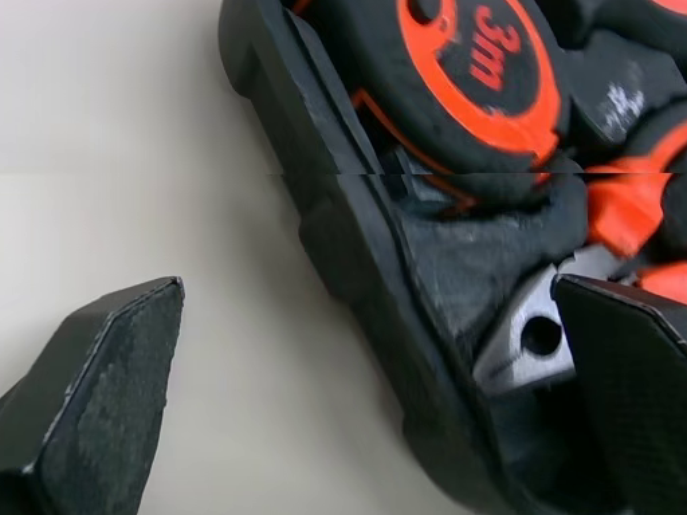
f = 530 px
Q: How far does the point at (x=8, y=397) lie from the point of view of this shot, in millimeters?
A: ~63mm.
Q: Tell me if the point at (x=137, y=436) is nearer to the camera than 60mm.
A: No.
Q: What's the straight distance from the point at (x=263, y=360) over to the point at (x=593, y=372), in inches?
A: ~2.5in.
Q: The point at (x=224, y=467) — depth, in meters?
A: ~0.101m.
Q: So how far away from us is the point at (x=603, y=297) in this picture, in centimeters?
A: ~8.3cm.
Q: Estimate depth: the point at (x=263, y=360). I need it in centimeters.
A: ~10.9cm.
